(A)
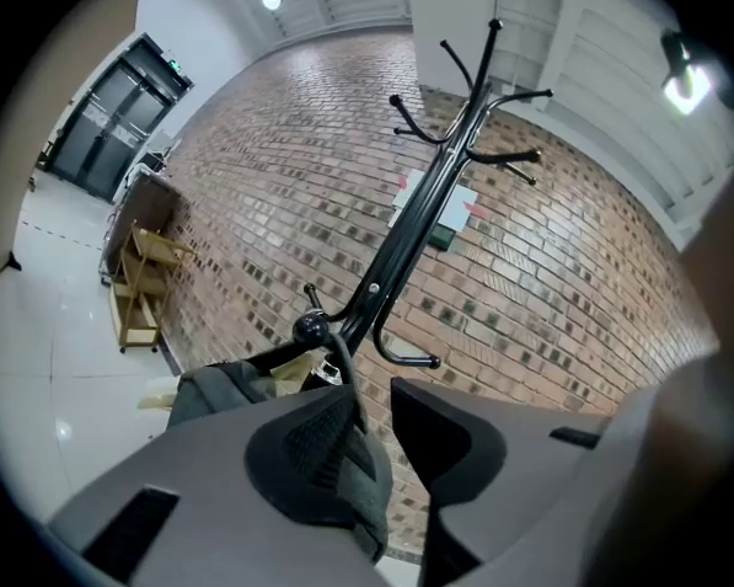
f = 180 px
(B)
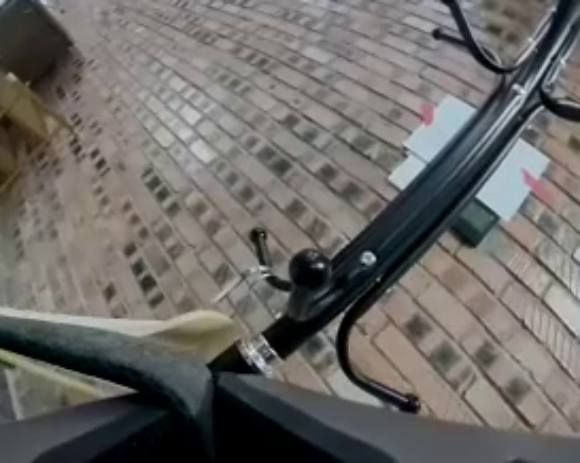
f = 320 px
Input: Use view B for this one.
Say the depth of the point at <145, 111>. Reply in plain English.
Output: From the look of it, the point at <145, 111> is 1067 millimetres from the camera.
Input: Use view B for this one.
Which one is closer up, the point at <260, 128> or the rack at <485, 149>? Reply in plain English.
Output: For the point at <260, 128> versus the rack at <485, 149>, closer to the camera is the rack at <485, 149>.
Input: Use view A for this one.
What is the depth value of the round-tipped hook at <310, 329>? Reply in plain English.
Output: Looking through the camera, the round-tipped hook at <310, 329> is about 104 millimetres away.
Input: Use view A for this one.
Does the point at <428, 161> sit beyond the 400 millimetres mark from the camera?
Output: Yep
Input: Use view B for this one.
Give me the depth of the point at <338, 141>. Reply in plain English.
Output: The point at <338, 141> is at a depth of 834 millimetres.
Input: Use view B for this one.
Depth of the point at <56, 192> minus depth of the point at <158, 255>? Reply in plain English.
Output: Depth-wise, the point at <56, 192> exceeds the point at <158, 255> by 204 millimetres.
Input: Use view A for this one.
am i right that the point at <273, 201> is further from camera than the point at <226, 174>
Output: Nope
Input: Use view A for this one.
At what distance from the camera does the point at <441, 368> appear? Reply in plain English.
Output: From where the picture was taken, the point at <441, 368> is about 567 millimetres away.
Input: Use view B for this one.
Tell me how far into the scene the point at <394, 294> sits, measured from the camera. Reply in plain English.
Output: Looking through the camera, the point at <394, 294> is about 669 millimetres away.
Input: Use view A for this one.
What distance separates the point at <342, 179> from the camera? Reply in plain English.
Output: The z-distance from the camera to the point at <342, 179> is 782 millimetres.
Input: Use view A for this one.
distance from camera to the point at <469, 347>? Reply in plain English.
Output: The distance from the camera to the point at <469, 347> is 559 millimetres.
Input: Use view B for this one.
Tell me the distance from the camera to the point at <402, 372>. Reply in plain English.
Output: From the look of it, the point at <402, 372> is 608 millimetres from the camera.
